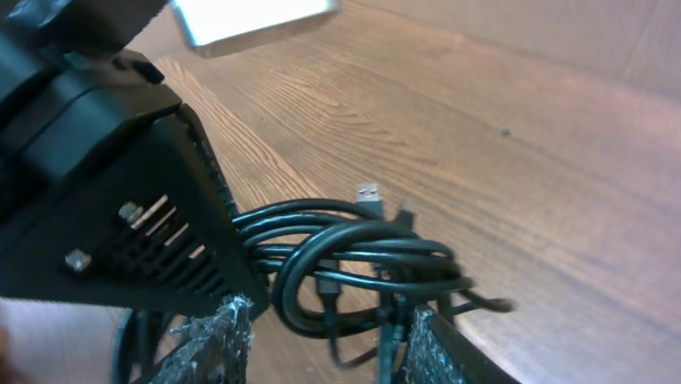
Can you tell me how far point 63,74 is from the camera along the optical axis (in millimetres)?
70

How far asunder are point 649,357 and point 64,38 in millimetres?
365

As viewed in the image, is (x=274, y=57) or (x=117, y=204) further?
(x=274, y=57)

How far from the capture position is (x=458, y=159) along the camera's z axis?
407mm

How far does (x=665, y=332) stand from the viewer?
0.857 feet

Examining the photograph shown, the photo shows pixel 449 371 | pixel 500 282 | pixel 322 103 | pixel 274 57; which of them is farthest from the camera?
pixel 274 57

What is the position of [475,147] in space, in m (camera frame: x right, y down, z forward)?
(0.157, -0.052, 0.416)

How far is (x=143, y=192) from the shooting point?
0.314 feet

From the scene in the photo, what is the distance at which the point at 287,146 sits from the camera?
0.480 meters

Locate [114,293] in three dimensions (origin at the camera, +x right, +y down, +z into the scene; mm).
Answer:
(-69, 31, 108)

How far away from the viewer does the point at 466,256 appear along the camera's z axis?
0.328m

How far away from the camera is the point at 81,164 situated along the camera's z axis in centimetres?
7.5

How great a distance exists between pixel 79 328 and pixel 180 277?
1.092 ft

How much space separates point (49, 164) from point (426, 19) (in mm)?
680

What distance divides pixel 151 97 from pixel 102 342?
1.110 ft

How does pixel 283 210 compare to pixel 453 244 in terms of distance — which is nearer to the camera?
pixel 283 210

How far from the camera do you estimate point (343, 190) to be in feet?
1.339

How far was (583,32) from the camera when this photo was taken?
451mm

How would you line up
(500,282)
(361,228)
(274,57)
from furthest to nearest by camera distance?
(274,57) → (500,282) → (361,228)

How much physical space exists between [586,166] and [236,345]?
40.8 cm

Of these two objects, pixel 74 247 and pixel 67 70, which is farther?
pixel 74 247

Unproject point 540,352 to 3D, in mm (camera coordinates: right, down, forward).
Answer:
(149, 120, 266)

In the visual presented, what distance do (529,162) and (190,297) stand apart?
0.375 m
